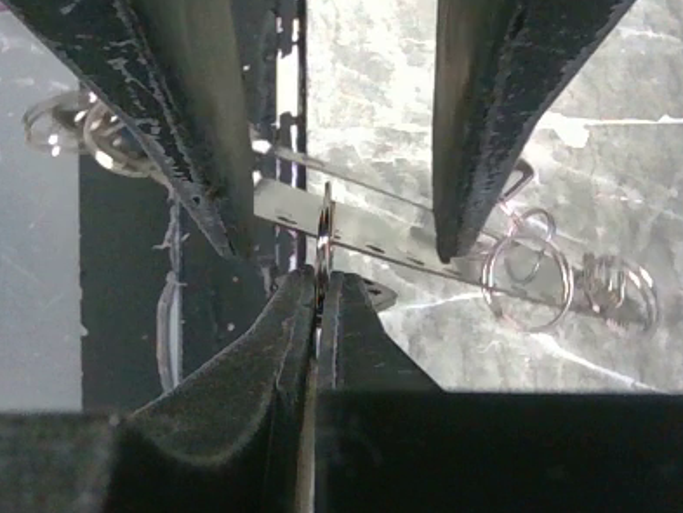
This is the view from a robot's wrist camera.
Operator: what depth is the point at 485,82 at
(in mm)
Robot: 83 mm
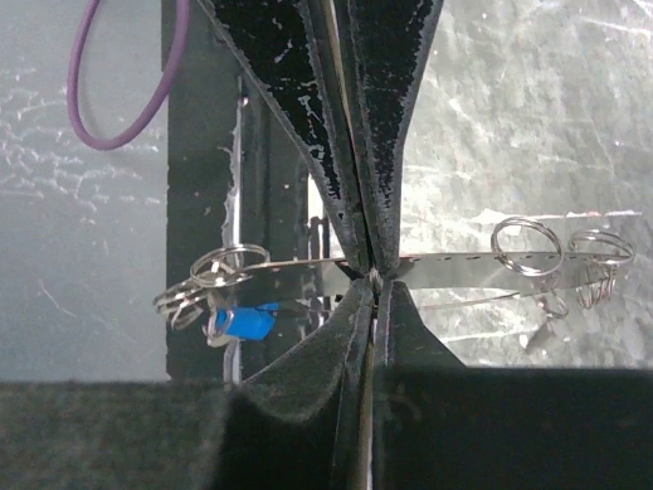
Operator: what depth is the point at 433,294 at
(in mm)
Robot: 377 mm
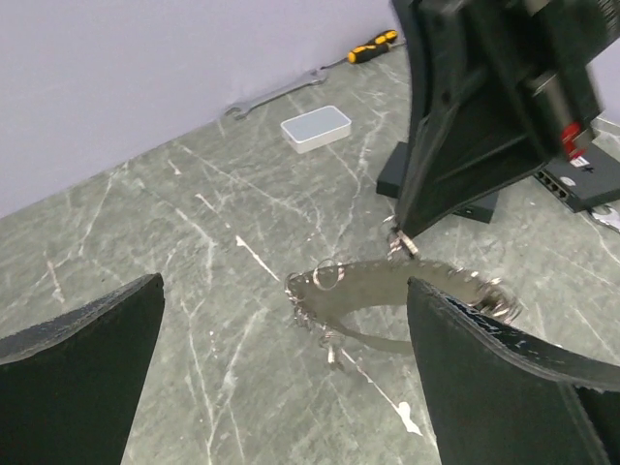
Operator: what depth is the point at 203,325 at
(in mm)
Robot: 475 mm
